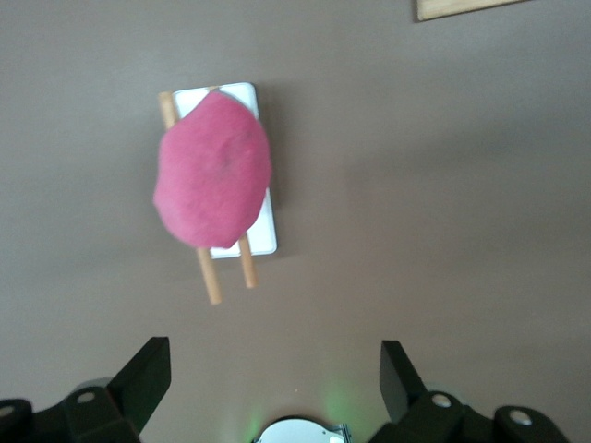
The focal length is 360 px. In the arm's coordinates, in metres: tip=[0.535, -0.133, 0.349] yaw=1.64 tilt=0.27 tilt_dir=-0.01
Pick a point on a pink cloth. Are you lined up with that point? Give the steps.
Pink cloth: at (214, 161)
Going straight down, the gripper lands at: (295, 179)
Gap right in the picture ≈ -0.078 m
Gap up in the picture ≈ 0.050 m
Picture right, in the arm's axes = (cos(yaw), sin(yaw)) = (cos(1.64), sin(1.64)) = (-0.069, 0.998)
Picture up, in the arm's axes = (-sin(yaw), cos(yaw)) = (-0.998, -0.069)
Move = gap right × picture right + gap up × picture up = -0.078 × (-0.069, 0.998) + 0.050 × (-0.998, -0.069) = (-0.045, -0.081) m
Goal = tip + move = (0.535, -0.133) + (-0.045, -0.081) = (0.490, -0.214) m
Distance to move = √((-0.045)² + (-0.081)²) = 0.093 m
Lined up (within 0.02 m)? 0.093 ≥ 0.02, so no
